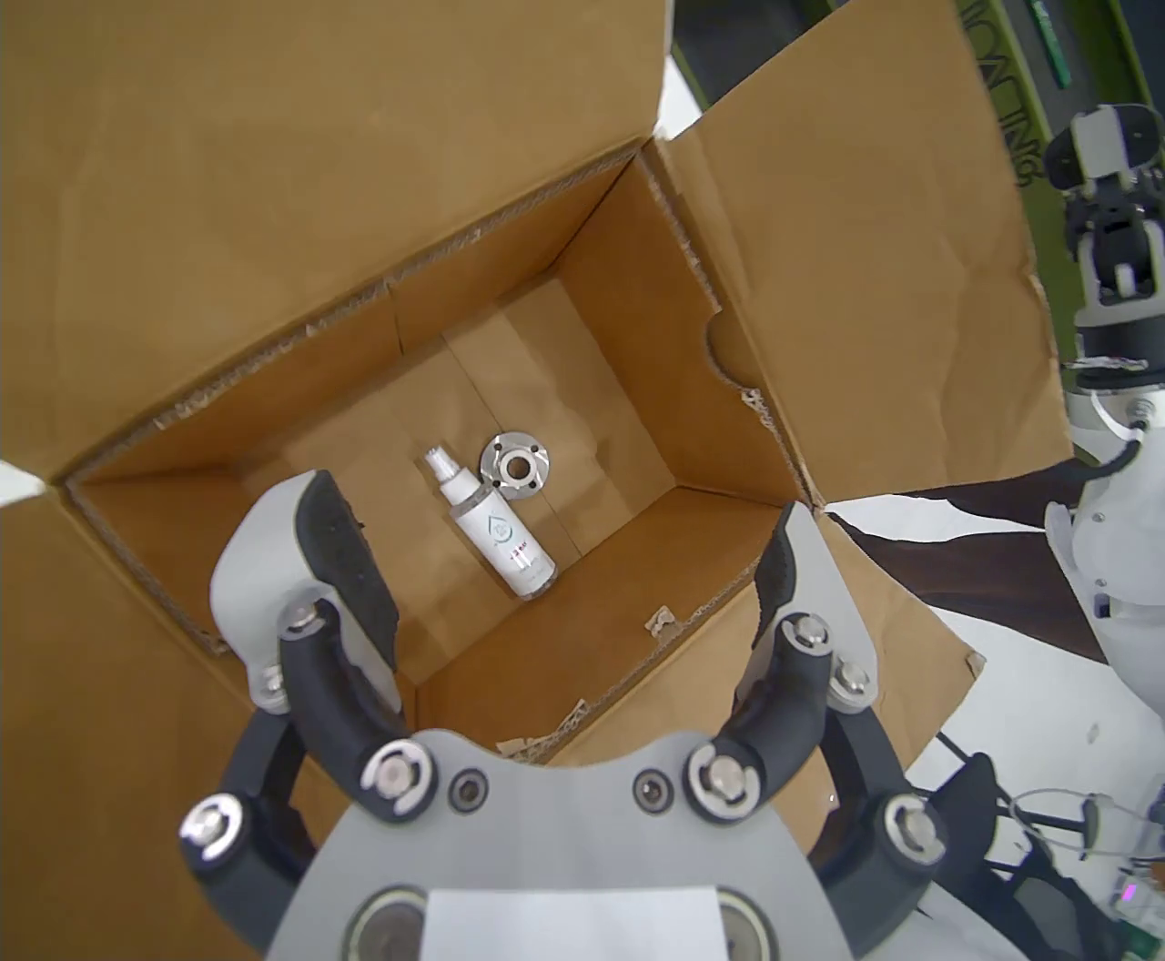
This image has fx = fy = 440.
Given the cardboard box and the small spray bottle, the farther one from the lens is the small spray bottle.
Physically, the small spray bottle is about fourteen centimetres in length.
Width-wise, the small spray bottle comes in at four centimetres.
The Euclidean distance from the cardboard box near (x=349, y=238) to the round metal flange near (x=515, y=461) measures twenty-two centimetres.
